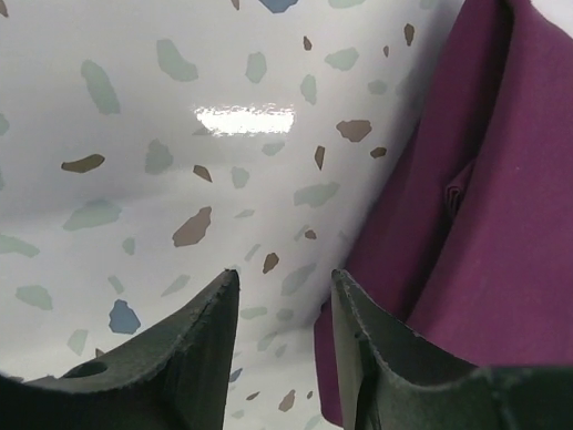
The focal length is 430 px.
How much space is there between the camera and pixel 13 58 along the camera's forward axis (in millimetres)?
134

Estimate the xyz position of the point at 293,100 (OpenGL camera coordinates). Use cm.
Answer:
(0.3, 4.9, -18.5)

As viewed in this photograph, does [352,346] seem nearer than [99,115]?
Yes

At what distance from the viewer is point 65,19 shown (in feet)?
0.443

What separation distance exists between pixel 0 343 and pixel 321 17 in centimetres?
18.4

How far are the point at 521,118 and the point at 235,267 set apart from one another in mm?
143

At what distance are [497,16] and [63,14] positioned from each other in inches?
6.20

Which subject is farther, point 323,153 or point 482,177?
point 323,153

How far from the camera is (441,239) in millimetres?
184

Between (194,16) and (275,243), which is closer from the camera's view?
(194,16)

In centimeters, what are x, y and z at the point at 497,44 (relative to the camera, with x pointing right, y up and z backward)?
(8.5, 6.9, -16.7)

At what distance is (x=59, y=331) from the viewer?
0.188 m

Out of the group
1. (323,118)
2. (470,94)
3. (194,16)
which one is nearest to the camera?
(194,16)

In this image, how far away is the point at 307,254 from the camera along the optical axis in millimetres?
234

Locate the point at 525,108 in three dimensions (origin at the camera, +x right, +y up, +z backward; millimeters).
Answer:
(93, 42, -161)

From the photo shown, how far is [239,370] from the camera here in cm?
25.5

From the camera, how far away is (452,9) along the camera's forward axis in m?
0.199

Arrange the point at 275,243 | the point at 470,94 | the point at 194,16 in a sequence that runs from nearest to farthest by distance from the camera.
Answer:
the point at 194,16 < the point at 470,94 < the point at 275,243

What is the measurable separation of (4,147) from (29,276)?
53 mm

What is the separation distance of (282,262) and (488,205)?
0.106m

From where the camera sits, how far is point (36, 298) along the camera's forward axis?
176 millimetres

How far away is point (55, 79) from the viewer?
0.142 meters

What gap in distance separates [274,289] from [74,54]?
146 mm
